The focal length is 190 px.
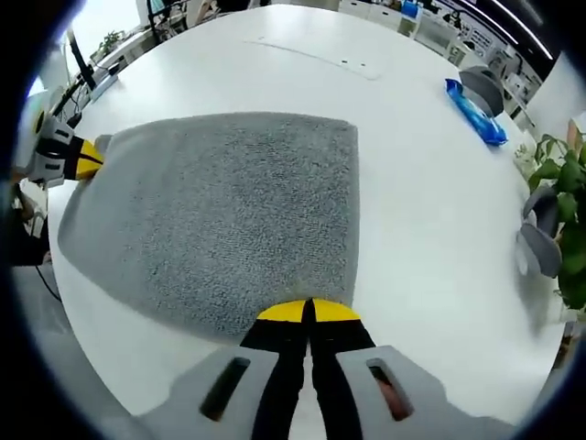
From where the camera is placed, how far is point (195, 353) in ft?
0.328

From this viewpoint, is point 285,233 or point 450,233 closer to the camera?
point 285,233

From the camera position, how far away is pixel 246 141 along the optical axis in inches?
5.44

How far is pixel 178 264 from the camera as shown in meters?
0.111

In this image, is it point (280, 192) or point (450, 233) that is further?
point (450, 233)

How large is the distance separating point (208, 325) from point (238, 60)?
0.357 metres

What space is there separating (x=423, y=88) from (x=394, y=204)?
0.279 meters

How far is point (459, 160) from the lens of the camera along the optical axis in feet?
0.616

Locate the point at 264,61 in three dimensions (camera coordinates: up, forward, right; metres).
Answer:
(0.238, 0.229, -0.061)

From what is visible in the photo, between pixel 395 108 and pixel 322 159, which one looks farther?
pixel 395 108

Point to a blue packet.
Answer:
(474,112)

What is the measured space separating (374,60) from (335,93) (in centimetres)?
18.0

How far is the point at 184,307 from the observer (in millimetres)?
104

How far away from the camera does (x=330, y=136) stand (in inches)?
5.67

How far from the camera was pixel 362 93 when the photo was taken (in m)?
0.211

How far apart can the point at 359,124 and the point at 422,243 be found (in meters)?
0.136

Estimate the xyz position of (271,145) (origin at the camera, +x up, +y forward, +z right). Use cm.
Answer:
(5.2, 13.8, -2.4)

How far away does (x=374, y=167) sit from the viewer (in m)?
0.167
